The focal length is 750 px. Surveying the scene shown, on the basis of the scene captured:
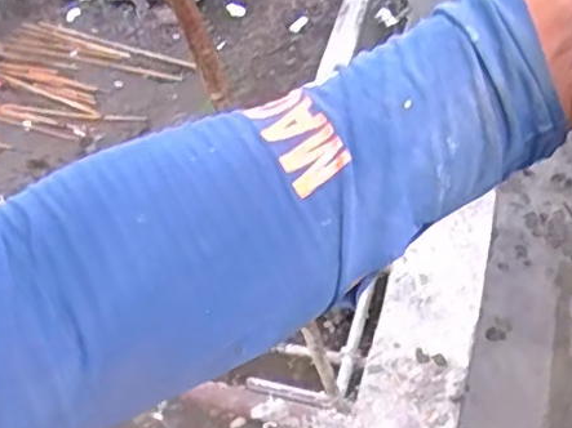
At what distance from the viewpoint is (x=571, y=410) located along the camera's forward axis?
0.922m

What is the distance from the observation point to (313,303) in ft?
0.958

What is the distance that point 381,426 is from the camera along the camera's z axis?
0.628 m

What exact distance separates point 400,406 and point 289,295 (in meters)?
0.389

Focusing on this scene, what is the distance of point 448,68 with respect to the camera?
289 mm

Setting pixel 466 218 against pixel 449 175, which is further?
pixel 466 218

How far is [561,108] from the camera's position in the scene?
0.293 m

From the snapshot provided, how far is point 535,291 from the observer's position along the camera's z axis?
1.026 m

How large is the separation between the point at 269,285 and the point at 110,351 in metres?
0.062

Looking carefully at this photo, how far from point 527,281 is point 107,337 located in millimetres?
867

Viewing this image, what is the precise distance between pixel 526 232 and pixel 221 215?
0.893 meters

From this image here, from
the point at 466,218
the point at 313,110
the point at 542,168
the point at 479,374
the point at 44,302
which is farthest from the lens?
the point at 542,168

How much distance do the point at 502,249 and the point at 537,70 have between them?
0.813 m

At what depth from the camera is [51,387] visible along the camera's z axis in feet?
0.849

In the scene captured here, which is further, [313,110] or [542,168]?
[542,168]

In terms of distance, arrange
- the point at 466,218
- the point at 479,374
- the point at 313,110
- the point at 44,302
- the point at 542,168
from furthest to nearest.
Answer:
the point at 542,168, the point at 479,374, the point at 466,218, the point at 313,110, the point at 44,302

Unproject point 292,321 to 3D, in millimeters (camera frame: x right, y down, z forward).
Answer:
(3, 42, 295)

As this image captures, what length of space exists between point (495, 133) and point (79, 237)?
0.531 ft

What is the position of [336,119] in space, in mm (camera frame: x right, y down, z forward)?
(19, -36, 282)

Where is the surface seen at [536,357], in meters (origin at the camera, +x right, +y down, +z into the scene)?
(0.324, 0.187, 0.963)

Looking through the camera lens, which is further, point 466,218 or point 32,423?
point 466,218

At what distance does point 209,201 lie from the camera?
0.272 metres

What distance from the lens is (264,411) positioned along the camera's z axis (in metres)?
1.479
